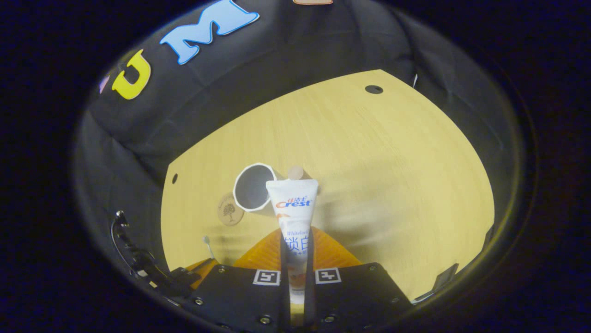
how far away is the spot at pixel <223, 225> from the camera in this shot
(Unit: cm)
31.4 cm.

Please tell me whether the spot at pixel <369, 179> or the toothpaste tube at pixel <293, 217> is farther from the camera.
The spot at pixel <369, 179>.

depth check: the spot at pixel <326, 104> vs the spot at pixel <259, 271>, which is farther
The spot at pixel <326, 104>.

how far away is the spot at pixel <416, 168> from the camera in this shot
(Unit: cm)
21.4 cm.

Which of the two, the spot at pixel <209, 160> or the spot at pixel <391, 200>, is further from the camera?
The spot at pixel <209, 160>.

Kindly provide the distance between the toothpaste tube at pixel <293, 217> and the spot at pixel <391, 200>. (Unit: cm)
18.8 cm.

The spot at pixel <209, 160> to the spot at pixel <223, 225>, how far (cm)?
26.8 cm.

